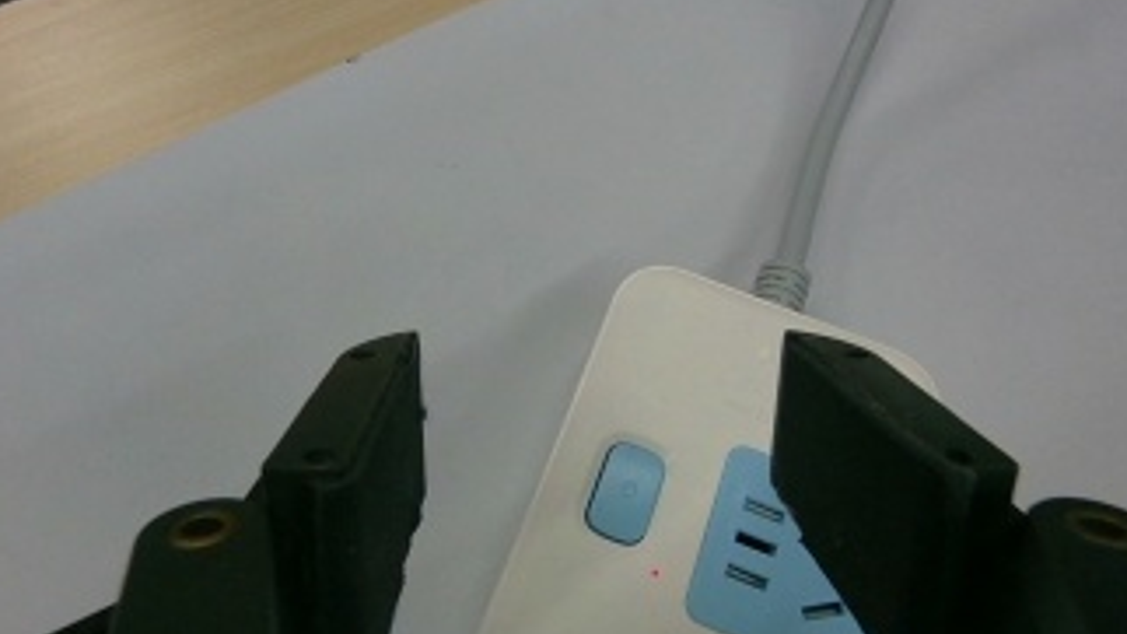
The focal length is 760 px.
Find the true width of the switch at column 628, row 485. (in centimeters) Digits only. Answer: 1.2
What's the overall length of the switch at column 628, row 485 in centimeters? Digits only. Answer: 1.7
